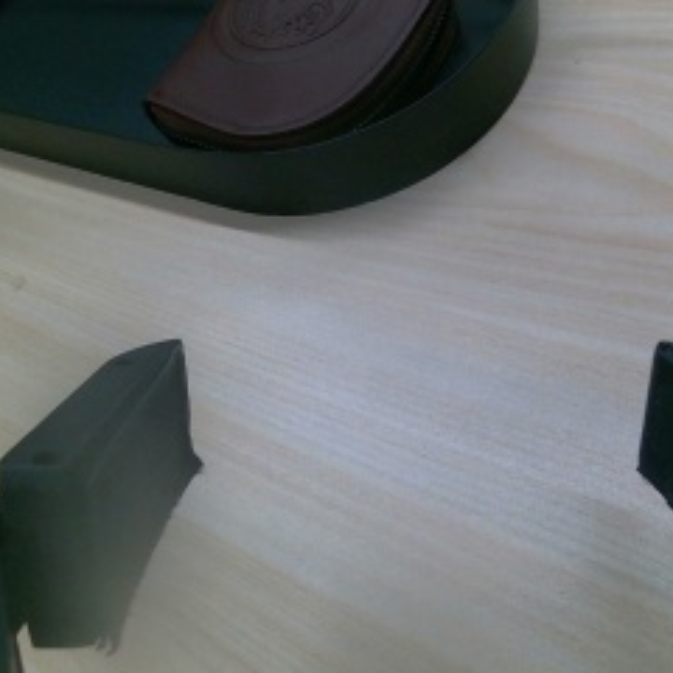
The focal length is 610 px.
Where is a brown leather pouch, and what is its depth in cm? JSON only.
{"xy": [309, 65], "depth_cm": 18.6}
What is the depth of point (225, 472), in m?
0.167
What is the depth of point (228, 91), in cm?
19.3
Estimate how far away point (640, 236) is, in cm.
16.6
